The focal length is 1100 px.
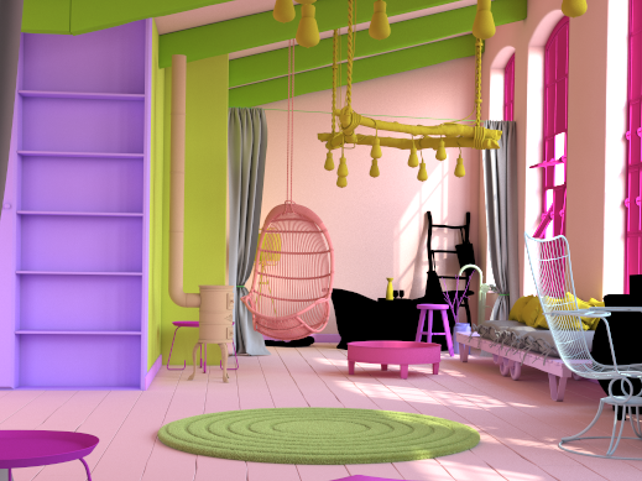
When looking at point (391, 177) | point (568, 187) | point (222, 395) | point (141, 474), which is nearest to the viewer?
point (141, 474)

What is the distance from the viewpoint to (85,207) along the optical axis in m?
8.95

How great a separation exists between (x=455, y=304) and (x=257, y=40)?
4645mm

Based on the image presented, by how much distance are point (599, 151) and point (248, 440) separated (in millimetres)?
5183

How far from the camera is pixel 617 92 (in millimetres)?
9740

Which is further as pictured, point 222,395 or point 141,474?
point 222,395

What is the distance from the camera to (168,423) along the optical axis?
671 centimetres

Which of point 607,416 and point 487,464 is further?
point 607,416

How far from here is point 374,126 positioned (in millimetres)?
9485

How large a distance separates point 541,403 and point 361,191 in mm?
6584

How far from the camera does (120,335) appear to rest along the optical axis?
895 centimetres

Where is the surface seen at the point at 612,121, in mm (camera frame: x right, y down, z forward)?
(2604, -1058, 9735)

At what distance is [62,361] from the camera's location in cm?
890

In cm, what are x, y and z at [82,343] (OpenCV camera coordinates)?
(-193, 83, 892)

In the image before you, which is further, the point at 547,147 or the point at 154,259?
the point at 547,147

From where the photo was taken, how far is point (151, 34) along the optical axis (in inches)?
356

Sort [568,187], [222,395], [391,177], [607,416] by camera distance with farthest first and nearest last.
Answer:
[391,177], [568,187], [222,395], [607,416]

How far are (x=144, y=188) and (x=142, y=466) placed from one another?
365 cm

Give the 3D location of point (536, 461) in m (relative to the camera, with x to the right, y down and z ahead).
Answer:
(1.14, 1.17, 5.73)

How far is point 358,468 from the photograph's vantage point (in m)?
5.50

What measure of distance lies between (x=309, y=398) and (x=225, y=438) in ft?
7.63

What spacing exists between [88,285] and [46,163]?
103cm

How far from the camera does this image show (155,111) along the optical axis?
379 inches
